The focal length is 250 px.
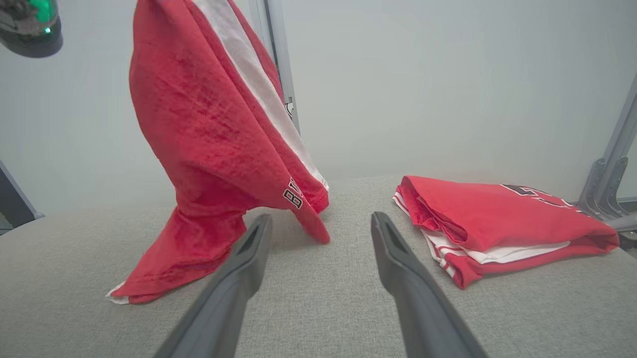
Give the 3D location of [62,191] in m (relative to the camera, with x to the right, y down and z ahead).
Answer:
(-0.885, -0.027, 0.815)

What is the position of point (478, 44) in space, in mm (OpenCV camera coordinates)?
(401, -387, 598)

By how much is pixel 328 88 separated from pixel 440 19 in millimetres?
313

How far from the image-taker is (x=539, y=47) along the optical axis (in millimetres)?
590

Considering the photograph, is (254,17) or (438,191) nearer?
(438,191)

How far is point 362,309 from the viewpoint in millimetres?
216

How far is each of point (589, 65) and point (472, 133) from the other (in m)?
0.327

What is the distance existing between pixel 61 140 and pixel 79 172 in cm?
10.7

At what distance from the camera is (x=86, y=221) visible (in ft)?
1.472

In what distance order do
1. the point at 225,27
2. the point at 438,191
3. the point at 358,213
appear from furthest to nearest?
the point at 358,213
the point at 438,191
the point at 225,27

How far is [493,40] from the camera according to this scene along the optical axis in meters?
0.591

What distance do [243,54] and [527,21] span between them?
73.5cm

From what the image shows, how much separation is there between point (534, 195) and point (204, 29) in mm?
406

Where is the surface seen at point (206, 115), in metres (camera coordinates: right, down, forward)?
(-0.091, -0.067, 0.197)

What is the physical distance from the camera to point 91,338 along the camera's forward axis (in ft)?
0.713

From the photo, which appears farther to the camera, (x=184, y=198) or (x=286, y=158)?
(x=286, y=158)

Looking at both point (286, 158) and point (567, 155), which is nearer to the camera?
point (286, 158)

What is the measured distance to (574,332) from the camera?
0.180 metres

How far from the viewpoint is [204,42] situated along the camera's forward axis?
18.3 centimetres

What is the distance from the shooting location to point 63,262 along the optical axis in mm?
325

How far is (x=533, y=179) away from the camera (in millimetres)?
756

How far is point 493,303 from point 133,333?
32.2 cm

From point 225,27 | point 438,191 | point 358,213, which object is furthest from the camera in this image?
point 358,213
